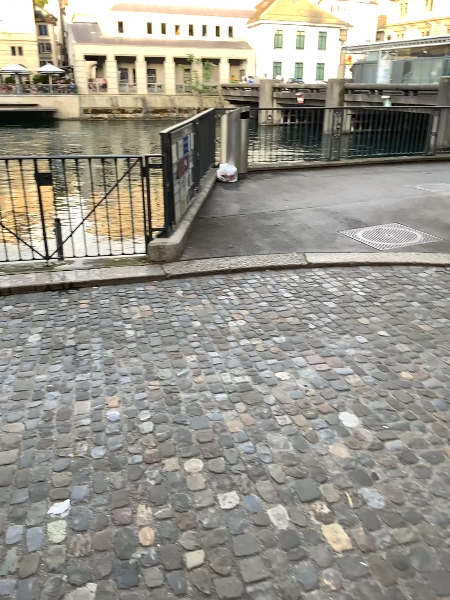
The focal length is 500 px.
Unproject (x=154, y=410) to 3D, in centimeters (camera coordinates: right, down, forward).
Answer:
(-37, 59, 262)

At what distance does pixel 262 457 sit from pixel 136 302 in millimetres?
2166

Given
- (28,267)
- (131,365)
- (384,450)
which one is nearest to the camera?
(384,450)

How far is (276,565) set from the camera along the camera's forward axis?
1707 mm

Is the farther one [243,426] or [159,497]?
[243,426]

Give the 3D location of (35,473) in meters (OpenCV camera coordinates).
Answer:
(-0.83, 0.76, 2.17)

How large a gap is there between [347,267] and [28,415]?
3290mm

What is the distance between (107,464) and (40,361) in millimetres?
1176

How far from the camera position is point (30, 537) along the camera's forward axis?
1839 mm

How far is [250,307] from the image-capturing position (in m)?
3.96

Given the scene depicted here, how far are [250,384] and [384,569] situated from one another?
130cm

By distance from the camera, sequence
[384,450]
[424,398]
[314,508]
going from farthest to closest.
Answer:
1. [424,398]
2. [384,450]
3. [314,508]

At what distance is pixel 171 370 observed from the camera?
3.02 meters

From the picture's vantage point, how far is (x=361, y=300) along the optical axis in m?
4.05

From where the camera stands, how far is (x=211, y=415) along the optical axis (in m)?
2.58

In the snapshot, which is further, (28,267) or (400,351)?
(28,267)

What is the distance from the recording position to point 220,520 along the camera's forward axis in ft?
6.23

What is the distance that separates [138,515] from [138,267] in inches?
125

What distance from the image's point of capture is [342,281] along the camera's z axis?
449 centimetres

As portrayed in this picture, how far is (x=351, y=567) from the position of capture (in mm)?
1692

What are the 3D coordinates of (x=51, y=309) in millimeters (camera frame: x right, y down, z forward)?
(-1383, 88, 3969)

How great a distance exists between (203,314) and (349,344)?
3.74ft

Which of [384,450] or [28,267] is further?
[28,267]
